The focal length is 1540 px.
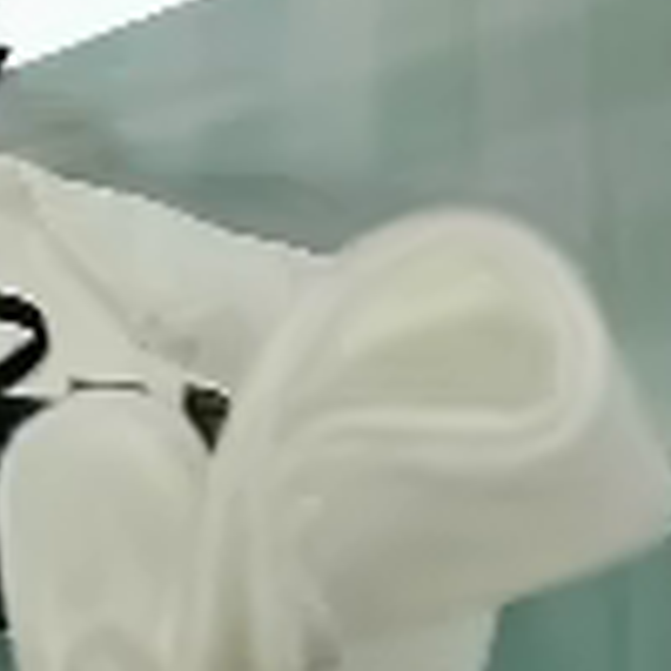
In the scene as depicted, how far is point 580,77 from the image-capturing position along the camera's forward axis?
52.1 centimetres

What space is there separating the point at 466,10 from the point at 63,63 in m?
0.18

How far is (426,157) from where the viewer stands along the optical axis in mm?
543

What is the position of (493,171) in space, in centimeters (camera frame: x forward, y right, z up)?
(52.9, 5.1, 5.4)

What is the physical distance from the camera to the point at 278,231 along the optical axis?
566 mm

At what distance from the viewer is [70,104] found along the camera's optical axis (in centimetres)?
63.5

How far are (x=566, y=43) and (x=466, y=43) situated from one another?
1.44 inches

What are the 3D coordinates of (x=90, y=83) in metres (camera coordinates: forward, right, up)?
(0.632, -0.100, 0.103)

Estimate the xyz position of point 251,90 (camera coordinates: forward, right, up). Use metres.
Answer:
(0.589, -0.032, 0.092)

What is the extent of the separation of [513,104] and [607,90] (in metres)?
0.03

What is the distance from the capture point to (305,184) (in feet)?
1.85

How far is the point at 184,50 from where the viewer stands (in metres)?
0.61

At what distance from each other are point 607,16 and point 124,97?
19.7 cm

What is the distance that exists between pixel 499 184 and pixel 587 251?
0.04 meters

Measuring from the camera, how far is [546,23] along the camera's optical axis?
0.53 meters

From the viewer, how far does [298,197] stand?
22.26 inches

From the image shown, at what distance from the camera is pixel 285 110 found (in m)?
0.58

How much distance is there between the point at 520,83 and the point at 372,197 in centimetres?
6.2
